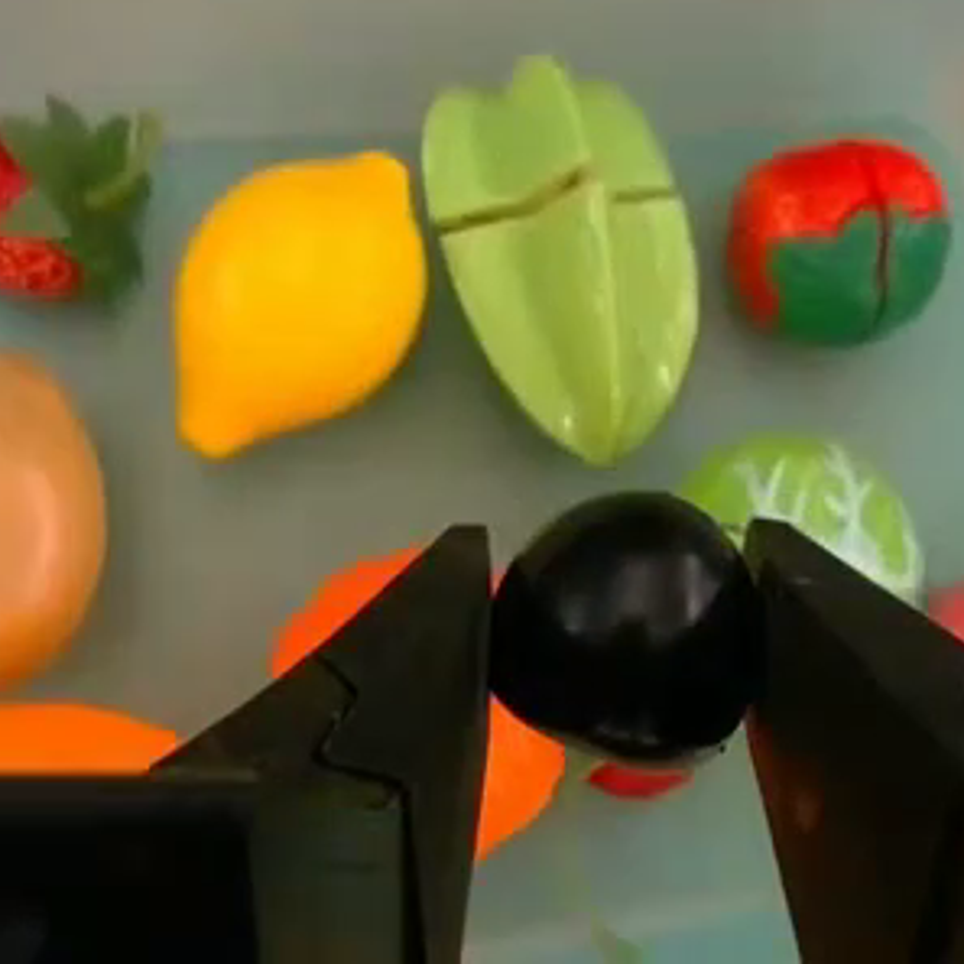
Would shoving the yellow lemon at (293, 296) rightward bring it closer to the middle of the picture?
Answer:
yes
If a tool sweeps the pale green ridged fruit at (569, 254) rightward in the camera image, does the pale green ridged fruit at (569, 254) get closer to the yellow lemon at (293, 296)?
Answer:
no
With y measured upward from the image's bottom edge, which of the small round dark ball at (628, 621) or the pale green ridged fruit at (569, 254) comes first when sorting by y ascending?
Answer:
the small round dark ball
Sweeping upward from the bottom border of the picture, would the pale green ridged fruit at (569, 254) be reached before the small round dark ball at (628, 621)?
Answer:
no
When the small round dark ball at (628, 621) is pulled away from the strawberry at (34, 199), which side of the small round dark ball at (628, 621) goes first, right or left?
Answer:
right
If the image were wrongly displayed as its mirror image, which way would one look from the small round dark ball at (628, 621) to find the strawberry at (34, 199), right or left?
Answer:
right
